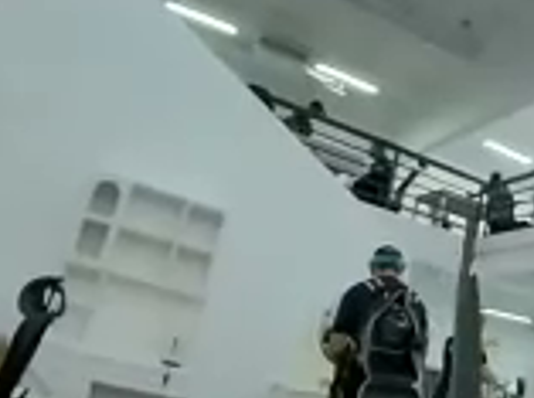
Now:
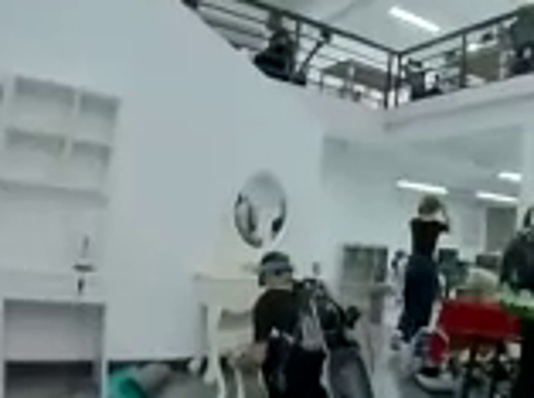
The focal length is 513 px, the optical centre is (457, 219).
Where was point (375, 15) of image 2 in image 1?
[470, 147]
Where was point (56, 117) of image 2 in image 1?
[165, 223]
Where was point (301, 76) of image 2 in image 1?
[395, 203]
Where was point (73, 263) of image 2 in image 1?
[161, 358]
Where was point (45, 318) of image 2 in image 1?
out of view
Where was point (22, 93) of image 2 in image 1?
[137, 198]
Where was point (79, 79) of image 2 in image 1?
[190, 192]
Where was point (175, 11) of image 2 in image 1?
[280, 135]
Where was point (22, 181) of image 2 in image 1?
[125, 277]
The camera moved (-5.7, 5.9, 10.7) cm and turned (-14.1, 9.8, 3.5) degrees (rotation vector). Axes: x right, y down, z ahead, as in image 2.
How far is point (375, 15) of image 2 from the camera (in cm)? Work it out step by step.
In image 1: (470, 147)
Lens distortion: too large to triangulate
Depth ≈ 1087.5 cm
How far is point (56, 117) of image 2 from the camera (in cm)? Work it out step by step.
In image 1: (165, 223)
Lens distortion: too large to triangulate
Depth ≈ 325.8 cm
